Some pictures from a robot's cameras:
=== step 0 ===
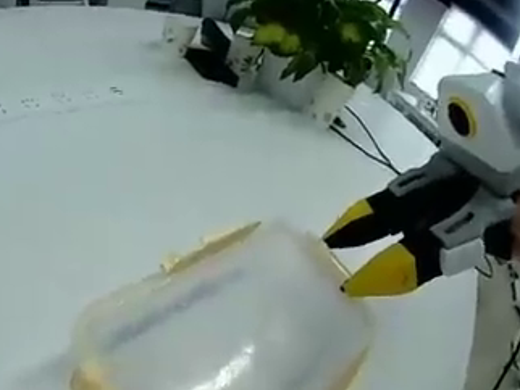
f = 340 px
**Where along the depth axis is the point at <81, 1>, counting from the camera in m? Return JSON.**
{"answer_m": 2.358}

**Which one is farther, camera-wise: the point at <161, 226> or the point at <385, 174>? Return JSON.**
{"answer": "point at <385, 174>"}

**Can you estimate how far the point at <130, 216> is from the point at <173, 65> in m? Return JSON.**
{"answer_m": 0.431}

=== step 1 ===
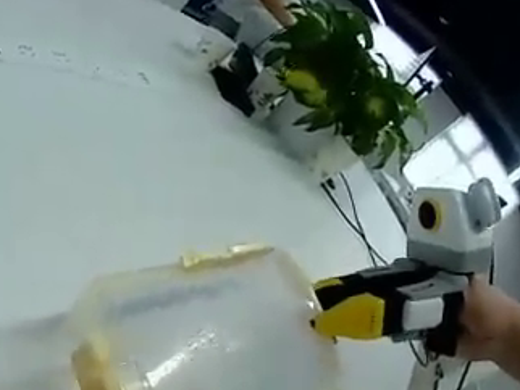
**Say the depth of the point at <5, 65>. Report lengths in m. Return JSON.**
{"answer_m": 0.247}

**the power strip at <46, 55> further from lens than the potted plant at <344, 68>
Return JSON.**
{"answer": false}

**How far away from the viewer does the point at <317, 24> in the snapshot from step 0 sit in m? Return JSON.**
{"answer_m": 0.565}

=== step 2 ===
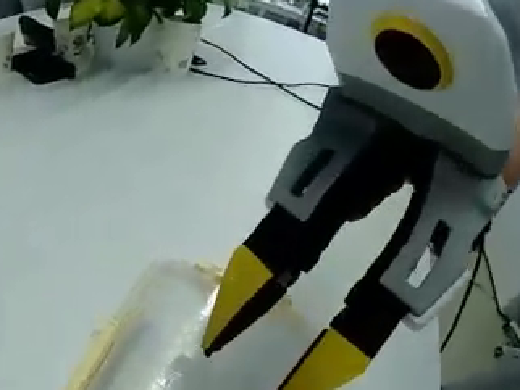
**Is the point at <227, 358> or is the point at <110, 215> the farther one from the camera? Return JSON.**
{"answer": "point at <110, 215>"}

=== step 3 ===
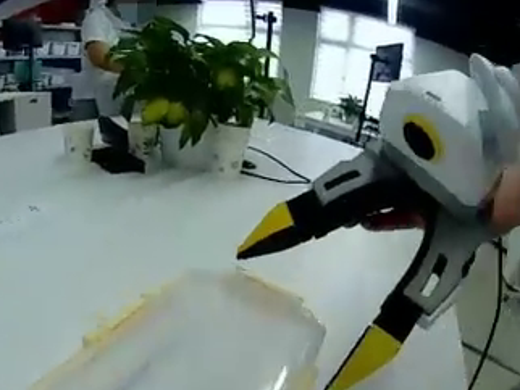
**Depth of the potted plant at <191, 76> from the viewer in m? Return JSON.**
{"answer_m": 0.622}

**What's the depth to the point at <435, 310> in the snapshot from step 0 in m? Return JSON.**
{"answer_m": 0.427}

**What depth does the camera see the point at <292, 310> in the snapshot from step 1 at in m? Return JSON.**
{"answer_m": 0.203}

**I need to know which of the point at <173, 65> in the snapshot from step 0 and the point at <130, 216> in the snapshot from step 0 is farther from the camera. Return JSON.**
{"answer": "point at <173, 65> in the snapshot from step 0"}

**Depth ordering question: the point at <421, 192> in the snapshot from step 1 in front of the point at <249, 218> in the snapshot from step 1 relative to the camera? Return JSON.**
{"answer": true}

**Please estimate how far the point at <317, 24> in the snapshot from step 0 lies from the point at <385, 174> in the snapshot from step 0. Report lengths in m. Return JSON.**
{"answer_m": 0.324}

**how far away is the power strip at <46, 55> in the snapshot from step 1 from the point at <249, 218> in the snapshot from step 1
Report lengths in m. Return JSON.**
{"answer_m": 0.300}

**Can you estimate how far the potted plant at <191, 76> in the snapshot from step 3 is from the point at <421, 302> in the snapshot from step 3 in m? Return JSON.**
{"answer_m": 0.574}

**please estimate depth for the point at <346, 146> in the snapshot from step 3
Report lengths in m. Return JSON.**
{"answer_m": 1.693}

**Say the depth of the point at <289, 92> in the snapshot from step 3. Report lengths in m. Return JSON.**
{"answer_m": 0.771}

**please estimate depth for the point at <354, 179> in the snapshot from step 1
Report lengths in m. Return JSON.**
{"answer_m": 1.209}

